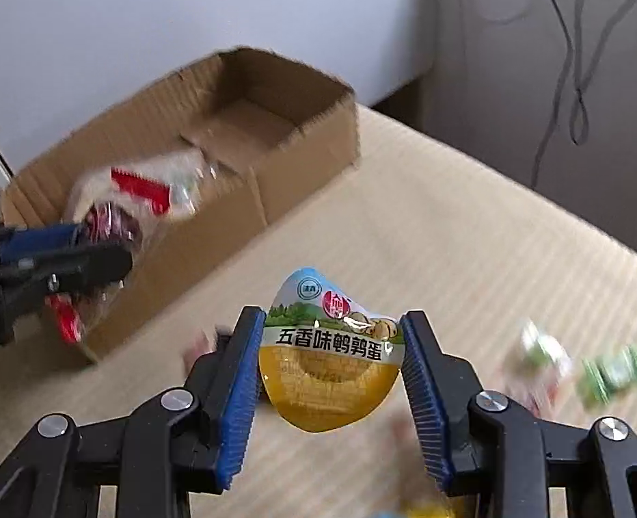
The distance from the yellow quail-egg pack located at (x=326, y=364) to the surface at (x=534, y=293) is 0.182 m.
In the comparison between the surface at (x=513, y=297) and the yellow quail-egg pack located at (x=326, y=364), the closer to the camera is the yellow quail-egg pack located at (x=326, y=364).
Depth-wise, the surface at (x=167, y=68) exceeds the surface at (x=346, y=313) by 0.237 m.
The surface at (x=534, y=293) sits 0.235 m from the camera.
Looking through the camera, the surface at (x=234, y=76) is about 0.378 m away.
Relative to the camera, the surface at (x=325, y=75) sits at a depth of 0.295 m.
